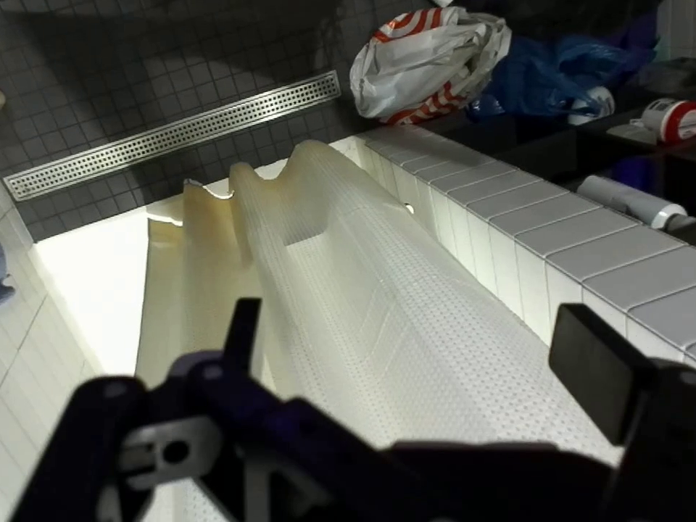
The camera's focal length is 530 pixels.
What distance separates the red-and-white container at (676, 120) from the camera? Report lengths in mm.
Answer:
Around 1158 mm.
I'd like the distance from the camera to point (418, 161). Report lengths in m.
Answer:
It's about 1.18 m away.
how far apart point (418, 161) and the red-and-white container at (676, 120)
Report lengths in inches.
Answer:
Approximately 21 in.
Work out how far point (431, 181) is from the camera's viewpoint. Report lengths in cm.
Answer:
Around 106 cm.
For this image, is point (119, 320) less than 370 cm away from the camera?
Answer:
Yes.
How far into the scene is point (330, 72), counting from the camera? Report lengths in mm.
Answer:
Roughly 1395 mm.
